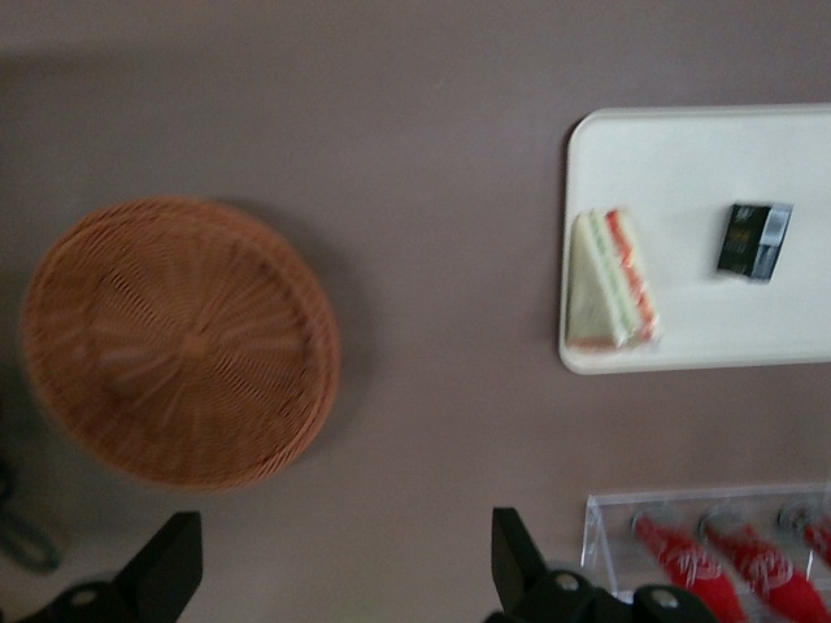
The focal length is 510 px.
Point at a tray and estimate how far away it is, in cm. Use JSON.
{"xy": [781, 156], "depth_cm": 51.0}
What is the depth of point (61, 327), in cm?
48.5
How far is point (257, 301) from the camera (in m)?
0.511
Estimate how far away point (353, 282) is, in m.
0.525
